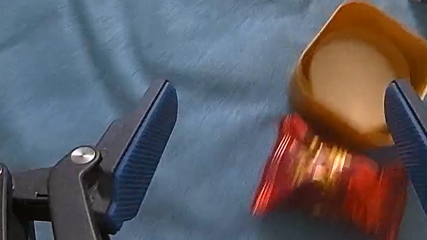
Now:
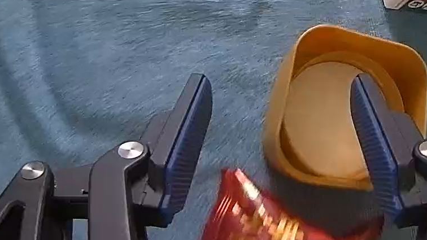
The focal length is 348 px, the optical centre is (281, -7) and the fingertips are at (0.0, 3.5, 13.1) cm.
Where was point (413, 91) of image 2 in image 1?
[421, 71]
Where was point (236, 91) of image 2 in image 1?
[292, 57]
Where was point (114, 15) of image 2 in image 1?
out of view
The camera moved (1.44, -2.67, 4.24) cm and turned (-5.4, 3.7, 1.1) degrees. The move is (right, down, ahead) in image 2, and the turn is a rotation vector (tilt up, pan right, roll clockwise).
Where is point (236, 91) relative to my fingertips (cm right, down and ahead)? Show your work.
In image 1: (292, 57)
Lens distortion: small
Corrected for the turn = (292, 57) rotated by (5.4, -3.7, -1.1) degrees = (270, 24)
Shift in y = 24 - 91 = -67 px
Pixels from centre = 24 - (-7) = 31 px
Depth = (focal length * move down - pixels from centre * move ahead) / shift = (348 * (-2.67) - 31 * 4.24) / (-67) = (-929.16 - 131.44) / (-67) = -1060.6 / (-67) = 15.8 cm
Right of the camera ≈ -2.1 cm
Down from the camera ≈ 4.6 cm
From the fingertips = (right, down, depth) - fingertips = (-2.1, 4.6, 15.8) - (0.0, 3.5, 13.1) = (-2.1, 1.1, 2.7) cm
Between the fingers? no
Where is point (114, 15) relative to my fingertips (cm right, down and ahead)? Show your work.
In image 1: out of view, so can't triangulate
Estimated depth ≈ 15.3 cm
Right of the camera ≈ -8.0 cm
Down from the camera ≈ 1.1 cm
From the fingertips = (right, down, depth) - fingertips = (-8.0, 1.1, 15.3) - (0.0, 3.5, 13.1) = (-8.0, -2.4, 2.2) cm
Between the fingers? no
